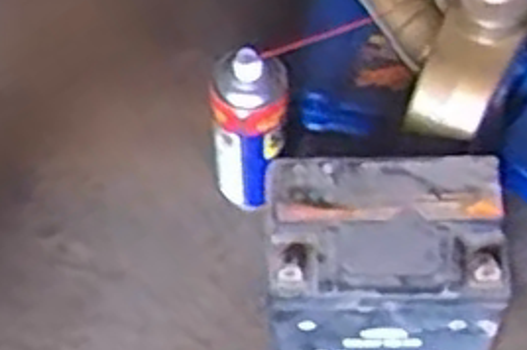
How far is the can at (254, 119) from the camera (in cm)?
95.4
